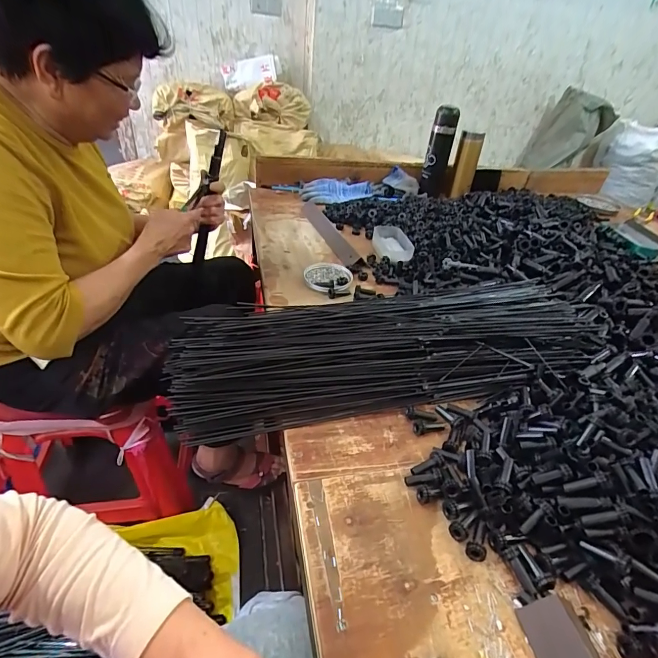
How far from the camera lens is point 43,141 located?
2.005 ft

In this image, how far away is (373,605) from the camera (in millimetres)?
339

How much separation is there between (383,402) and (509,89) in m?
2.63

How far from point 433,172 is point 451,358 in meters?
0.76

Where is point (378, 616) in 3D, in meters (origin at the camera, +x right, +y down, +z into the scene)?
(0.041, 0.239, 0.333)

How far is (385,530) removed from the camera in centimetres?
38.9

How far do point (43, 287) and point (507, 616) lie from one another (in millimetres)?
647

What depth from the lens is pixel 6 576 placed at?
0.30 meters

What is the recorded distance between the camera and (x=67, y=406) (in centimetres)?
76.7

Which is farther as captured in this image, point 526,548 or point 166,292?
point 166,292

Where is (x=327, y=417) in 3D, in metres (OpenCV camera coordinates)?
(-0.002, 0.109, 0.492)

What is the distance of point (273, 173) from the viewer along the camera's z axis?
3.476 ft

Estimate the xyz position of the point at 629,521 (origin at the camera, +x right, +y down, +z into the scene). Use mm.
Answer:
(274, 176, 365)

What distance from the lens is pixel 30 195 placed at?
548 millimetres

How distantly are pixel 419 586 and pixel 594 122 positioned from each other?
2.79 m

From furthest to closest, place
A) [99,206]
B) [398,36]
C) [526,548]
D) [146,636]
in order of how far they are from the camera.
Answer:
[398,36]
[99,206]
[526,548]
[146,636]

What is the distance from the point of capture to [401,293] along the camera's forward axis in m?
0.70

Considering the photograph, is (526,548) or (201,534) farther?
(201,534)

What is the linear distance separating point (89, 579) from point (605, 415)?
518 millimetres

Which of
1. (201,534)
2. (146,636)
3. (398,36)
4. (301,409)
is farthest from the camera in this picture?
(398,36)

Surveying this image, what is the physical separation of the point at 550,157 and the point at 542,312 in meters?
2.26

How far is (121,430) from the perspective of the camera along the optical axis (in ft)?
2.83

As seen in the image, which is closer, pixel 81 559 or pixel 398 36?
pixel 81 559
